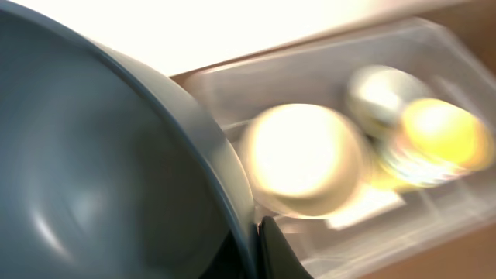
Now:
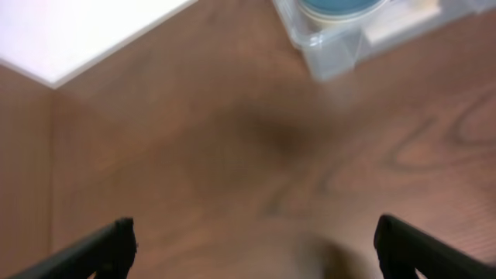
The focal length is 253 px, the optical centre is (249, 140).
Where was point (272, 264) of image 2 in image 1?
out of view
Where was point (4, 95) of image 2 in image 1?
out of view
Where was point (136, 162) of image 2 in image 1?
out of view
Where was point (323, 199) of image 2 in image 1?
out of view
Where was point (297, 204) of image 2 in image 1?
out of view
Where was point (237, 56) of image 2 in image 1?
hidden
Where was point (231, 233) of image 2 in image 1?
out of view
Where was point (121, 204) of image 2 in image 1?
out of view
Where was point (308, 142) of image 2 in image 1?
out of view
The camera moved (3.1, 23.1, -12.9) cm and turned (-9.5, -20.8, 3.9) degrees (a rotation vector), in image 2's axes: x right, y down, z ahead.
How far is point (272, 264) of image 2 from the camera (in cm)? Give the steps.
Match in image 1: out of view, so can't triangulate
Depth ≈ 39.6 cm
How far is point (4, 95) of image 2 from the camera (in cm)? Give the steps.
Match in image 1: out of view, so can't triangulate
Depth ≈ 61.7 cm
